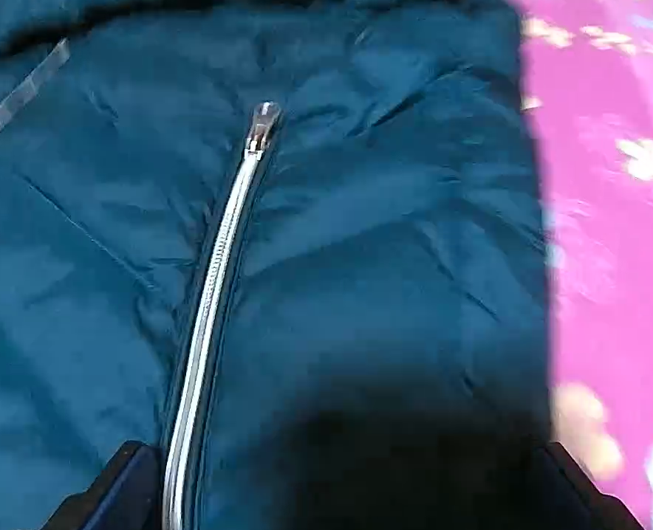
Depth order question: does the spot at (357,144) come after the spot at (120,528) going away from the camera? yes
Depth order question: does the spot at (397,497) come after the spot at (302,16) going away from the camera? no
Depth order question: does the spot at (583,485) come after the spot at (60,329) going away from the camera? no
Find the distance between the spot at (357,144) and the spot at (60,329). They're about 12.1 cm apart.
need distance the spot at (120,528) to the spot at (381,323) Around 8.4 cm.
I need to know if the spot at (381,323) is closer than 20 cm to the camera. yes
